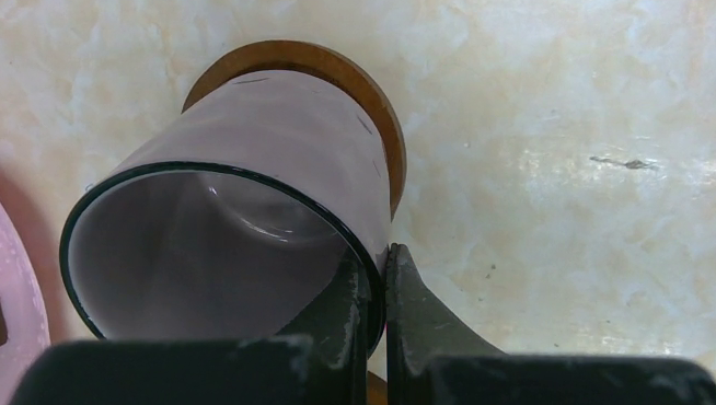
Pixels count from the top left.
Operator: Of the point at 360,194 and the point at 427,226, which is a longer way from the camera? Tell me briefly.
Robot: It would be the point at 427,226.
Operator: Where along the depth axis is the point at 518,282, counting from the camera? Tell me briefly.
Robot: Maybe 22.0 cm.
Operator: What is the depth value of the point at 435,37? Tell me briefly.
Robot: 19.7 cm or so.
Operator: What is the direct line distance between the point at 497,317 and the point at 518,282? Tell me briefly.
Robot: That's roughly 2.1 cm.
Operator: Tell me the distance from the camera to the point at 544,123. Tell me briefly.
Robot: Roughly 19.6 cm from the viewpoint.
